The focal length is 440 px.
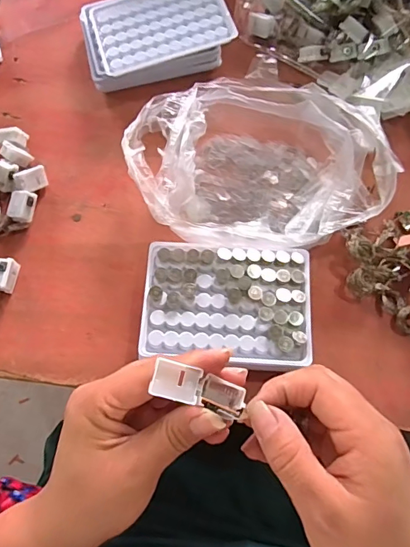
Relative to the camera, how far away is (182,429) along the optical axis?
0.24 metres

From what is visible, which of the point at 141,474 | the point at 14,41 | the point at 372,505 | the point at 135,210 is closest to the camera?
the point at 372,505

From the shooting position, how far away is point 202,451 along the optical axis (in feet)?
1.43

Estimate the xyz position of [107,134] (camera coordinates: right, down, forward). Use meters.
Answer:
(-0.096, -0.136, 0.433)

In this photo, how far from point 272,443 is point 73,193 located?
29.3cm

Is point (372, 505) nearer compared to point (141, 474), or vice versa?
point (372, 505)

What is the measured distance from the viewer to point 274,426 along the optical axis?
0.759 ft

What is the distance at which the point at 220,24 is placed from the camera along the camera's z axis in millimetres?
426

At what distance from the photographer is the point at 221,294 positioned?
1.157 feet

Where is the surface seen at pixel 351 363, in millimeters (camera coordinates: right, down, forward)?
(116, 72, 359)

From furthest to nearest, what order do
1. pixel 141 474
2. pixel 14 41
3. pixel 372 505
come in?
pixel 14 41 → pixel 141 474 → pixel 372 505

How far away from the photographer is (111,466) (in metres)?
0.24

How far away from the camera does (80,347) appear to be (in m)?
0.36

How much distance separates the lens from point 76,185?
417 mm

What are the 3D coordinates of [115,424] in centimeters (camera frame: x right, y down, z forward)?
(-4.9, 8.2, 24.3)

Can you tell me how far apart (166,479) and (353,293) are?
0.25 m

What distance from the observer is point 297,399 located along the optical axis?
0.24m

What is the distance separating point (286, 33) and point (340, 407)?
1.262 ft

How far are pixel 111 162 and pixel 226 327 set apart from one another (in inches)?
7.81

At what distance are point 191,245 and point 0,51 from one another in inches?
12.46

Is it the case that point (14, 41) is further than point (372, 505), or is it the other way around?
point (14, 41)

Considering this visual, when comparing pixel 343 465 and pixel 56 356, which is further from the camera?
pixel 56 356

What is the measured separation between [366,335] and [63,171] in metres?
0.31
